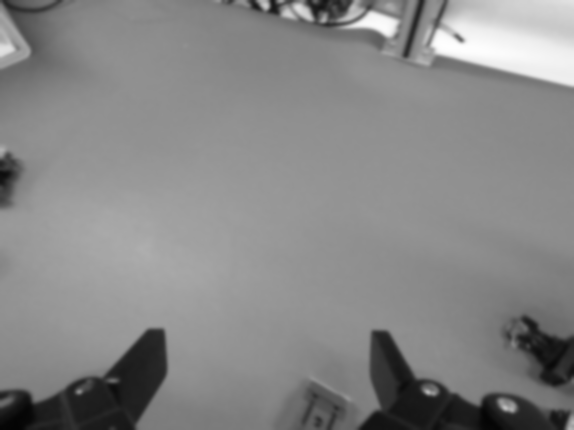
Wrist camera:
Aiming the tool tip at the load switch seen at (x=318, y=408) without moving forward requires 36 millimetres right and 118 millimetres down.
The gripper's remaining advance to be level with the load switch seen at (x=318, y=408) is 132 millimetres.
